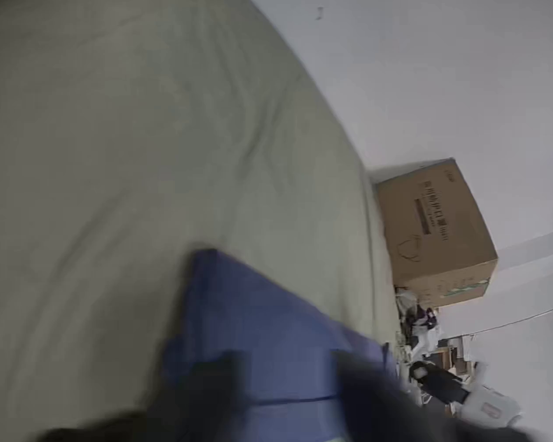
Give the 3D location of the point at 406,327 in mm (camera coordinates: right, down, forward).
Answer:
(580, 464, 938)

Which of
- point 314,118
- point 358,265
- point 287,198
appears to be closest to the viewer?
point 287,198

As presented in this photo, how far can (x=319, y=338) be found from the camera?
0.296 m

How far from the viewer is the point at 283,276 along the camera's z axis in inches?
11.35

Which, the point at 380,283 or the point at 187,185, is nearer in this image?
the point at 187,185

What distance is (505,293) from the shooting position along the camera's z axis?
2504mm

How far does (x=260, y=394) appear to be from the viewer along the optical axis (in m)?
0.184

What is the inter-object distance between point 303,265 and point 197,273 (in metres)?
0.182

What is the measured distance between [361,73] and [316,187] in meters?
0.689

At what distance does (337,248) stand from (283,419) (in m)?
0.336

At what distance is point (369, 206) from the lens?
970 mm

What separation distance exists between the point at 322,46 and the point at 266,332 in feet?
3.149

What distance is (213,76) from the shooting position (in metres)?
0.306

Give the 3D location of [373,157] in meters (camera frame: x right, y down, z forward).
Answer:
(0.486, -0.334, 1.188)

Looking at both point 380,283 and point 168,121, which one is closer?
point 168,121

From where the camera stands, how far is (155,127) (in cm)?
20.0

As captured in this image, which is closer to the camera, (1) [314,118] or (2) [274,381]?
(2) [274,381]

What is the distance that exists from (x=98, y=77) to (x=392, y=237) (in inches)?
47.33

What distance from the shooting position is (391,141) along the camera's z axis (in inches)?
43.23

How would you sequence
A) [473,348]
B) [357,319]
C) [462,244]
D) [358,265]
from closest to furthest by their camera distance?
[357,319] < [358,265] < [462,244] < [473,348]

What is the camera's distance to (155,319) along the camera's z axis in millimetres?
148

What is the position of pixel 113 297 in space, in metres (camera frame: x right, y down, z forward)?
(-0.102, 0.044, 0.129)

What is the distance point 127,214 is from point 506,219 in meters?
2.260
